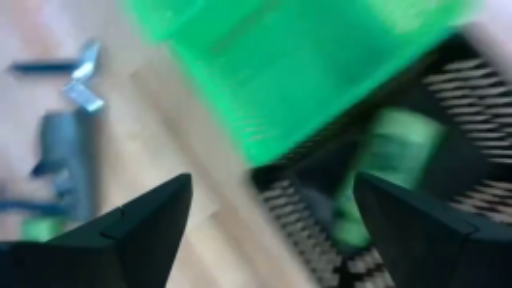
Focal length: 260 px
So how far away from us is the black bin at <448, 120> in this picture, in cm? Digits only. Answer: 18.7
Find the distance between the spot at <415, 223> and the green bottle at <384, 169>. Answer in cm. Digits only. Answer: 10.9
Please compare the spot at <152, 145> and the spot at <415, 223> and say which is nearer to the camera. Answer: spot at <415, 223>
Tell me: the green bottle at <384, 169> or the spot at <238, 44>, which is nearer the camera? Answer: green bottle at <384, 169>
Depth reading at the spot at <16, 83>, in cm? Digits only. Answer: 28.6
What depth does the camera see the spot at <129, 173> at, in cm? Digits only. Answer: 25.3
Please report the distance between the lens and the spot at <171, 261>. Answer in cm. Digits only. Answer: 8.6
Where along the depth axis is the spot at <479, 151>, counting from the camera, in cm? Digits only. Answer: 18.1
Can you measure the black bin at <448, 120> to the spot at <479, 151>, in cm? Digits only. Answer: 2.9
